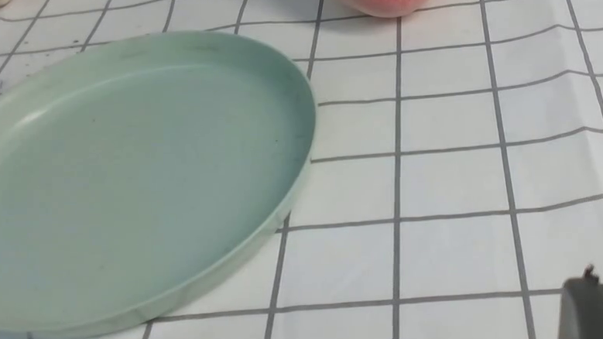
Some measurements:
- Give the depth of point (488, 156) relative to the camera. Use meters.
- That's 0.299m.
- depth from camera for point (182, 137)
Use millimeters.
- 352mm or so.
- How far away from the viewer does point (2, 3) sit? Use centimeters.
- Estimated at 49.9cm.
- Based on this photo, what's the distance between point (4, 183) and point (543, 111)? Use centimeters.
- Somewhere around 25.7cm.
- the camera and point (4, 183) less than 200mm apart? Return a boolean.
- False
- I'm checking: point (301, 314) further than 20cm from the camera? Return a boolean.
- True
